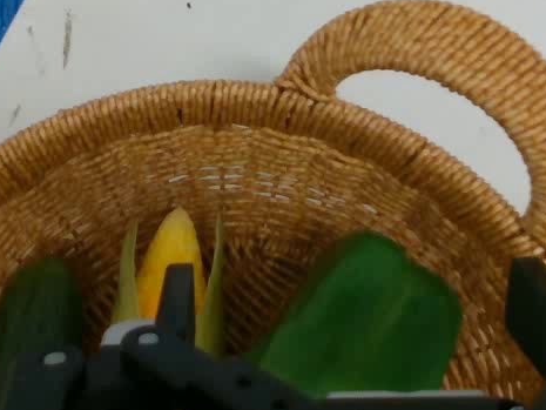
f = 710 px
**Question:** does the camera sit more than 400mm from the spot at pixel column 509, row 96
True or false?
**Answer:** False.

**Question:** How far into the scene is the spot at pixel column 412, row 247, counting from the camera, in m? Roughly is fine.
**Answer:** 0.27m.

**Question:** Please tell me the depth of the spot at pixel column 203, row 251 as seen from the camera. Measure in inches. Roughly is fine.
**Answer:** 11in.

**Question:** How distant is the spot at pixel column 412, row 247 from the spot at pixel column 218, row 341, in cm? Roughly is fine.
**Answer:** 8cm.

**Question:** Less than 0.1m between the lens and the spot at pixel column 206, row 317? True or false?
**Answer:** False.

